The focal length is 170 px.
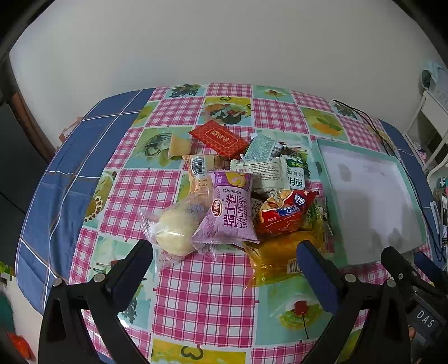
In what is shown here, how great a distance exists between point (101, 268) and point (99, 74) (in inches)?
26.28

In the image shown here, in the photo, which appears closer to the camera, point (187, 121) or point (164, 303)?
point (164, 303)

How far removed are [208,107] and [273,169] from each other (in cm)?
24.1

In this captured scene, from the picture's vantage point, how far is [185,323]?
15.8cm

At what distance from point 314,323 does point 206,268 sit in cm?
16.3

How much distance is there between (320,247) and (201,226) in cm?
14.3

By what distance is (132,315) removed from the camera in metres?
0.16

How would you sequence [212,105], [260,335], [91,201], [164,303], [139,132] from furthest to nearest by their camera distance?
1. [212,105]
2. [139,132]
3. [91,201]
4. [164,303]
5. [260,335]

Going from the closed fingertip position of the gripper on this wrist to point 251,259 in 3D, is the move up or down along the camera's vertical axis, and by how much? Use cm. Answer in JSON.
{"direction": "down", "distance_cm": 3.5}

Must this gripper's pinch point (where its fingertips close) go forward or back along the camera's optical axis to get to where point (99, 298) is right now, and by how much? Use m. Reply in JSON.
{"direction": "back", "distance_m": 0.083}

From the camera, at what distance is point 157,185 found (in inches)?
10.49

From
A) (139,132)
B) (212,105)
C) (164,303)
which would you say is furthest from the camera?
(212,105)

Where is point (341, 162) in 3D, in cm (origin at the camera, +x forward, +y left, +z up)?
(28.8, -24.0, 6.1)

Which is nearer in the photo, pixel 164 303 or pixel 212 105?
pixel 164 303

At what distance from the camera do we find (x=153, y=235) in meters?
0.18

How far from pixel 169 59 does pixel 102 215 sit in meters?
0.47

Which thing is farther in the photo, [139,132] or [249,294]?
[139,132]

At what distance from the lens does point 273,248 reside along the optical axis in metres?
0.17

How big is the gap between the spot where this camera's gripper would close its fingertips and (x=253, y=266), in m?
0.07

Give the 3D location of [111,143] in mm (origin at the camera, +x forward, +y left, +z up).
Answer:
(332, 266, 117)

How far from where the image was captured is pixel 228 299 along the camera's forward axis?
0.18 m

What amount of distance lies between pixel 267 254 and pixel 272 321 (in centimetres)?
9.0

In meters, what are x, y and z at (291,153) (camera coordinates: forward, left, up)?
(0.302, -0.129, 0.073)

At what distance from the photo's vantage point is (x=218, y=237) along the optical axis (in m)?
0.17

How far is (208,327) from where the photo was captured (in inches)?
6.15

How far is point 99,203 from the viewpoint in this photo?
0.25 m

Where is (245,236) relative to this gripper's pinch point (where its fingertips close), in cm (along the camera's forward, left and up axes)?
(3.2, -2.2, -0.8)
